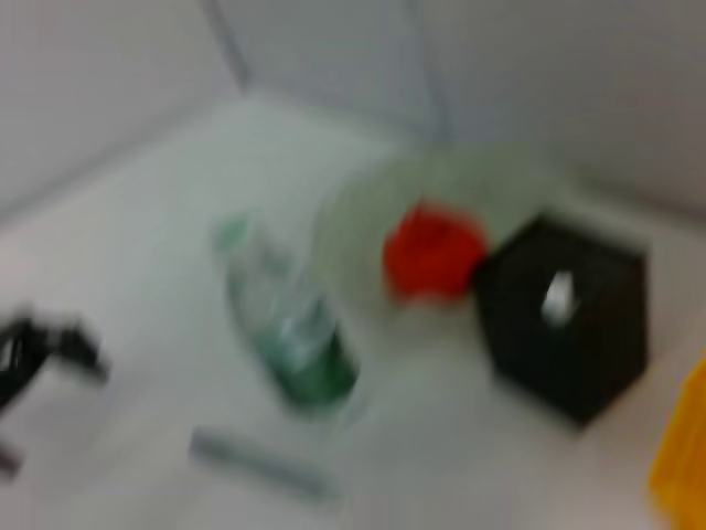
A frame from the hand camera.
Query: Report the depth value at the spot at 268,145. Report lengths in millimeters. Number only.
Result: 861
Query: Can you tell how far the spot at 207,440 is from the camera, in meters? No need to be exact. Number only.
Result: 0.50
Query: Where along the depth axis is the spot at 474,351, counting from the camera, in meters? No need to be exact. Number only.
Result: 0.50
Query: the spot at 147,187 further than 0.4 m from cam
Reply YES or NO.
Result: YES
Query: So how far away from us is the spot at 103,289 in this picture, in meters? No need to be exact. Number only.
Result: 0.70
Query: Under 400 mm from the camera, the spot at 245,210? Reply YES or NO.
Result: NO
